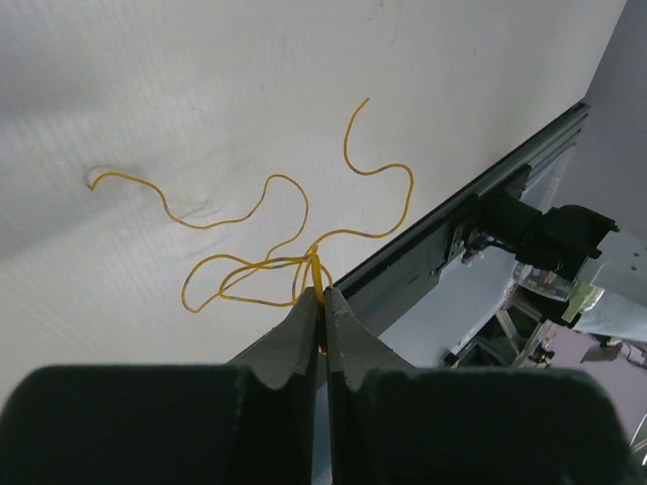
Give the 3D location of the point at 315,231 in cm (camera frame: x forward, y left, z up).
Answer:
(32.1, 0.8, 1.4)

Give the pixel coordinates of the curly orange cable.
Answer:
(314, 253)

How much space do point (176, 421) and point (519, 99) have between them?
1.725 ft

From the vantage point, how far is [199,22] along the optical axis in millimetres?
175

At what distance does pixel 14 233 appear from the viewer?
0.17 meters

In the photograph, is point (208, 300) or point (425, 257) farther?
point (425, 257)

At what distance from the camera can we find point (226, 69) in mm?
196

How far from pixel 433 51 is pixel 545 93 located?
0.29 meters

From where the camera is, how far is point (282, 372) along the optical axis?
7.2 cm

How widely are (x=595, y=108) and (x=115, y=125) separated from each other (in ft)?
2.53

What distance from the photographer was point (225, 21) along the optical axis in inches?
7.21

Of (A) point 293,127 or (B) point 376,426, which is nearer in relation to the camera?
(B) point 376,426

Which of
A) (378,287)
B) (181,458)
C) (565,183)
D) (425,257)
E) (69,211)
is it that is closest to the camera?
(181,458)

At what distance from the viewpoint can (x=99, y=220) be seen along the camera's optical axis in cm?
19.1

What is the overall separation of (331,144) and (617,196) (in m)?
0.70

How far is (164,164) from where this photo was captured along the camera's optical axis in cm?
19.9

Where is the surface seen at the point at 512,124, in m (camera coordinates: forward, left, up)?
(0.484, -0.228, 0.152)

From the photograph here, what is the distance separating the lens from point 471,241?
57.6 cm
